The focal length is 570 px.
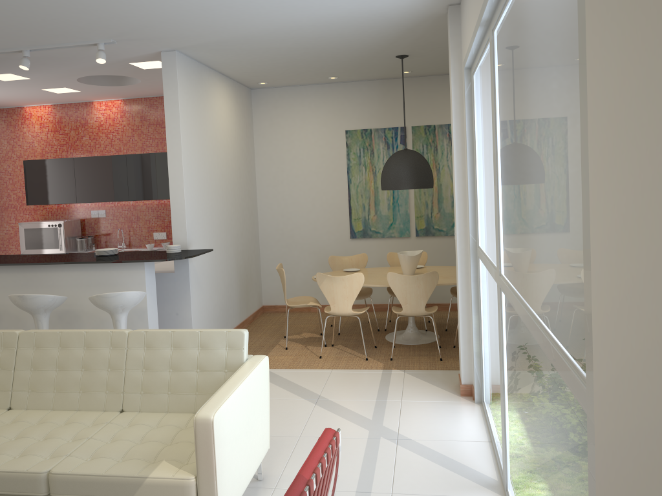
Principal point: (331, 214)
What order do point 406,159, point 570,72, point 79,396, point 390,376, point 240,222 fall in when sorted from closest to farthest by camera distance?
point 570,72 < point 79,396 < point 390,376 < point 406,159 < point 240,222

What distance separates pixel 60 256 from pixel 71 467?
3.25m

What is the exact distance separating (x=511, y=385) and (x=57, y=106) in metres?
7.96

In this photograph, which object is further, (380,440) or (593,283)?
(380,440)

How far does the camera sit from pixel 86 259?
209 inches

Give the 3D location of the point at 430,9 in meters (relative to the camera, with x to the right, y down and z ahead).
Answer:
(0.81, -1.68, 4.69)

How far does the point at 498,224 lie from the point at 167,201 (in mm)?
6205

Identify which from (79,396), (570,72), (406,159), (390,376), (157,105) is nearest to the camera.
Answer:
(570,72)

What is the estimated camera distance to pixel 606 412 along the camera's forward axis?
1.11 meters

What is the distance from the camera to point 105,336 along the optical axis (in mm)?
3694

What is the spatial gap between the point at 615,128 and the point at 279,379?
15.7ft

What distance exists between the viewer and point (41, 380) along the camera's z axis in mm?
3697

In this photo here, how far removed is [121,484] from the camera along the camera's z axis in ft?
9.13

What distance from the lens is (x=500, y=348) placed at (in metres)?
3.21

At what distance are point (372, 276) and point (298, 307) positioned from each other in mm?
926

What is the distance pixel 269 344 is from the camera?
6.57m

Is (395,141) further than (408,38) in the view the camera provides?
Yes

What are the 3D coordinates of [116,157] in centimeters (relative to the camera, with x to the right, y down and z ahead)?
(-304, -80, 810)

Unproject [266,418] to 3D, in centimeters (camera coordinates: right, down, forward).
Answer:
(-40, 127, 355)

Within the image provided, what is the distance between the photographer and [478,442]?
390 cm

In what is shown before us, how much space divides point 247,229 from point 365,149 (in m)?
1.94

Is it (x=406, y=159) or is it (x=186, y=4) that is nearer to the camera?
(x=186, y=4)

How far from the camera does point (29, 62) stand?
17.5 ft
